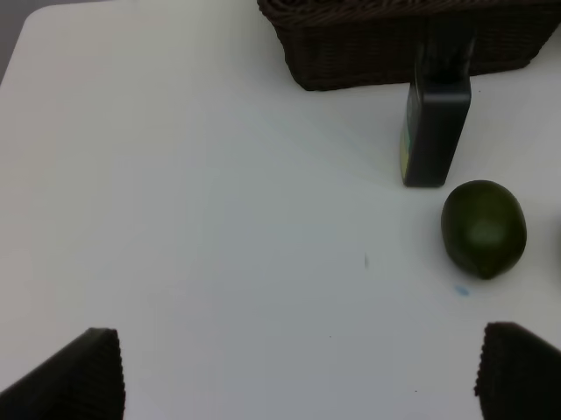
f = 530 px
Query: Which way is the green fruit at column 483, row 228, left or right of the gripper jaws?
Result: right
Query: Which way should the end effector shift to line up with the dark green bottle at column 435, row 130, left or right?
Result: Easy: right.
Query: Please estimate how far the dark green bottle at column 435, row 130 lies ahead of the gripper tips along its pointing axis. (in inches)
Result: The dark green bottle at column 435, row 130: 10.9in.
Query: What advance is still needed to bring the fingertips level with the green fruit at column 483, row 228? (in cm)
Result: It's 23.2cm.
